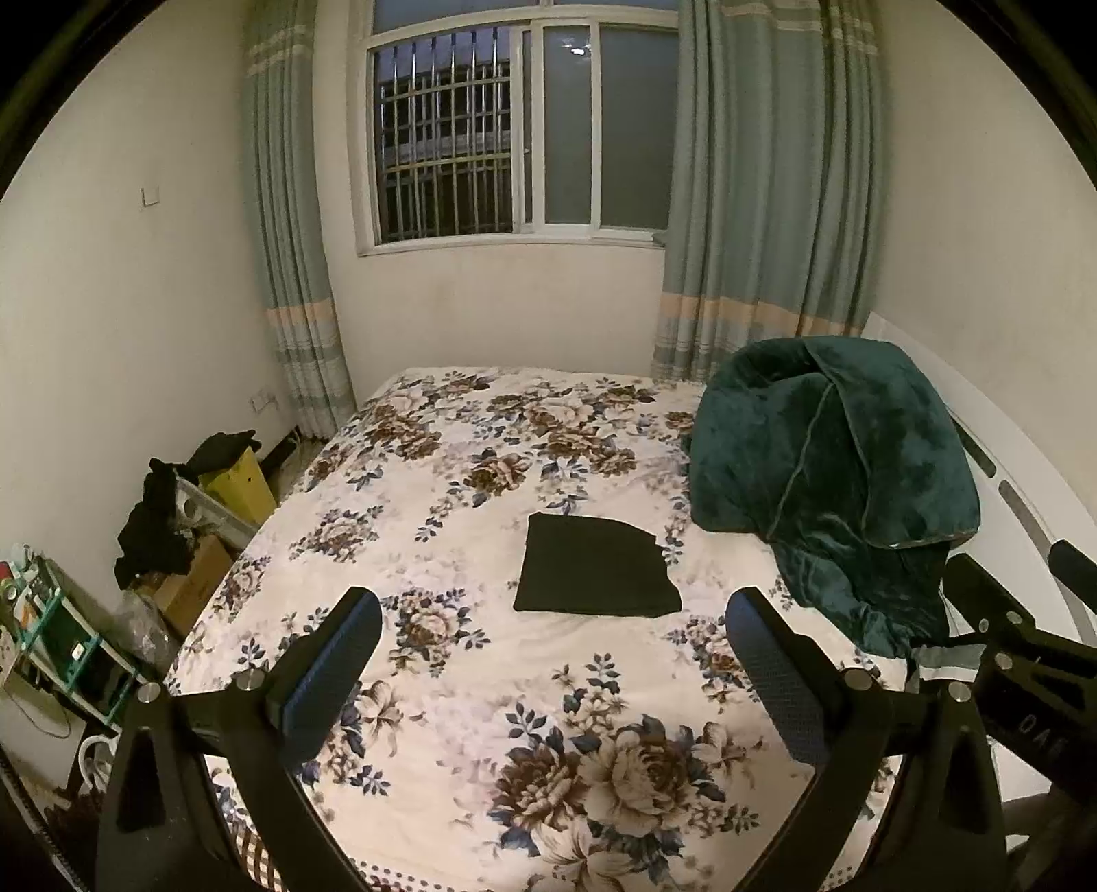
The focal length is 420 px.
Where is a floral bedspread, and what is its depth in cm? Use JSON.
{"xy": [504, 750], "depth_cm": 54.7}
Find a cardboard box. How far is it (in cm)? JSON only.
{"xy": [207, 558], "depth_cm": 120.0}
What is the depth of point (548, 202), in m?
1.458
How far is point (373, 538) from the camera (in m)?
0.891
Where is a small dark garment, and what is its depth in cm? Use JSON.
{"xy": [584, 565], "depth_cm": 85.6}
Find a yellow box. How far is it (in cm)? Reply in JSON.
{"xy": [241, 487], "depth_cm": 140.4}
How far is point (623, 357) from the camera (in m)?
1.660
